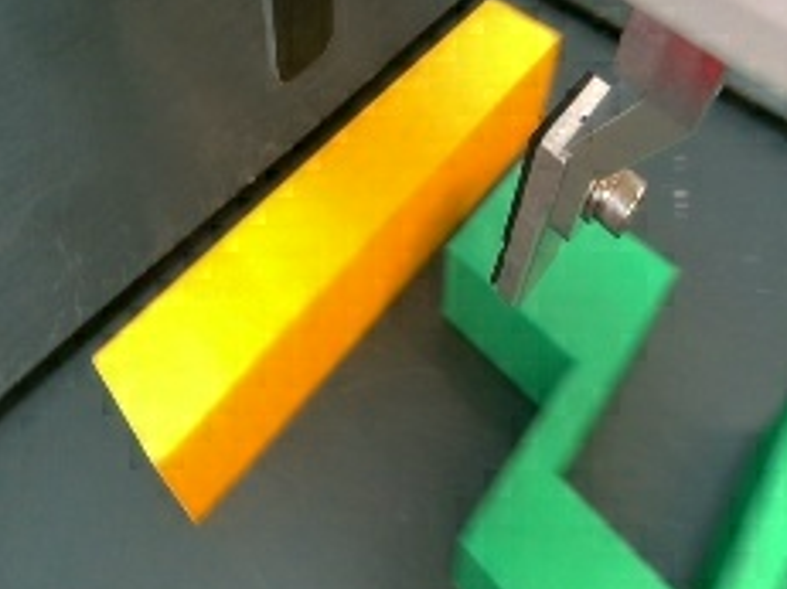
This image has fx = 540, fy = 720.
Reading the picture as a north-up map, is the green notched block at 553,580 further north than the long yellow bar at 212,372?
[A] no
[B] yes
[A] no
If this photo were flipped horizontally, which side of the long yellow bar at 212,372 would the green notched block at 553,580 appear on, right or left?
[A] left
[B] right
[A] left
Is the list [the green notched block at 553,580, the long yellow bar at 212,372] already sorted by image x from smallest to largest, with x growing rightward?
[A] no
[B] yes
[A] no
If a horizontal line sweeps up the photo from its bottom edge, which would it touch first, the long yellow bar at 212,372 or the green notched block at 553,580?
[A] the green notched block
[B] the long yellow bar
[A] the green notched block
